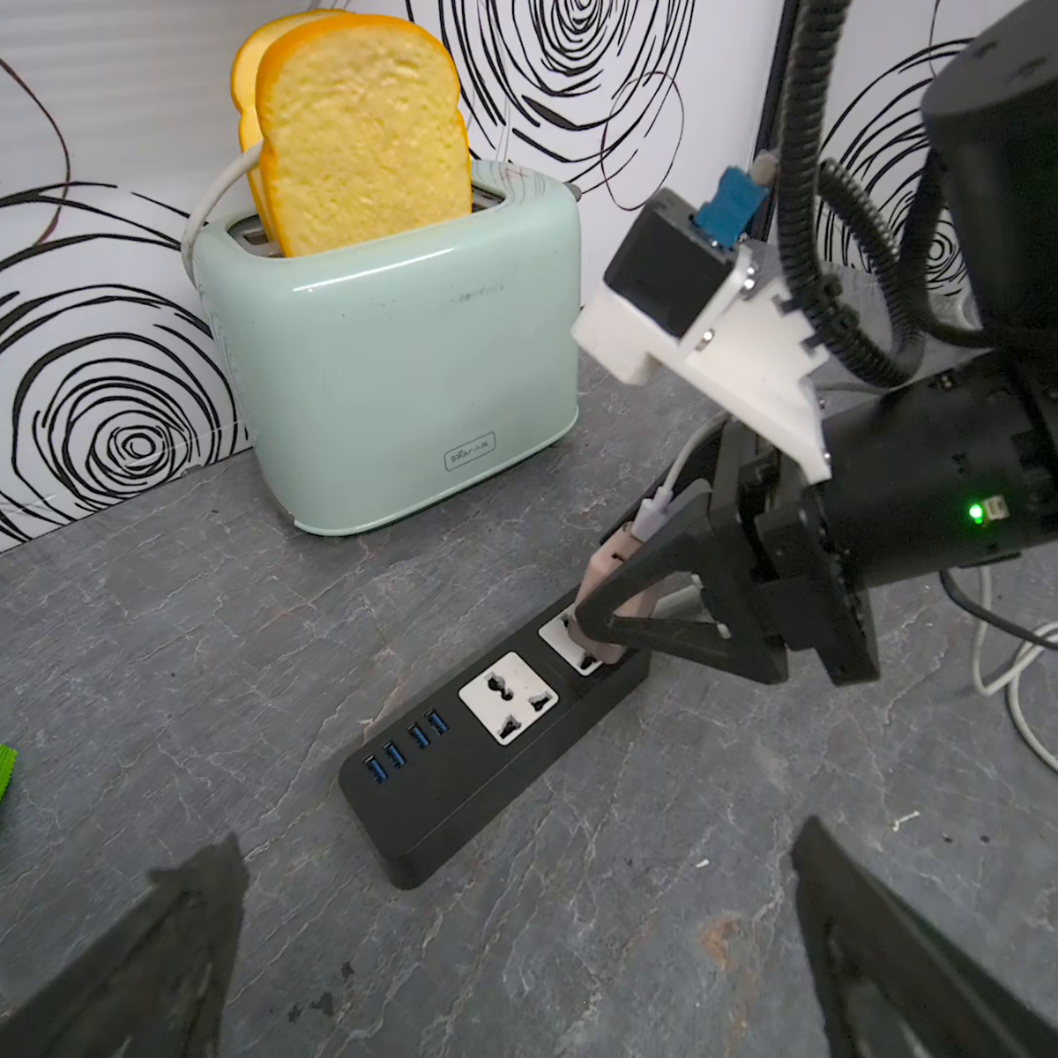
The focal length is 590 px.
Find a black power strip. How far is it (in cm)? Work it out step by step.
Pixel: (450, 762)
Endpoints: (443, 682), (533, 781)
Apparent span = sqrt((533 - 443)**2 + (781 - 682)**2) = 134 px
True span ~ 5.7 cm
Depth = focal length * true span / apparent span = 590 * 5.7 / 134 = 25.1 cm
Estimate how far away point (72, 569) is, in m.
0.38
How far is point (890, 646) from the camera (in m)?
0.32
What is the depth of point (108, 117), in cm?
35.5
